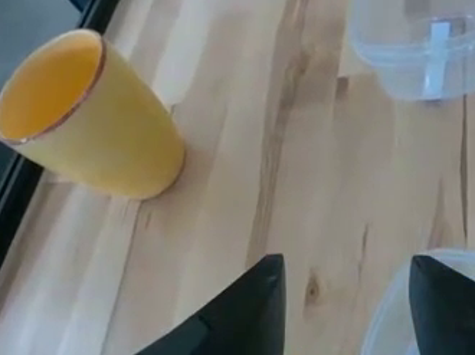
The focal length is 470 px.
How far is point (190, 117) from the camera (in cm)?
37.2
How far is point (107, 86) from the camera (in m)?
0.267
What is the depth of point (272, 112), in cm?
34.0
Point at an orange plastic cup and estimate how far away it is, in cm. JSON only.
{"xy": [88, 112], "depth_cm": 26.2}
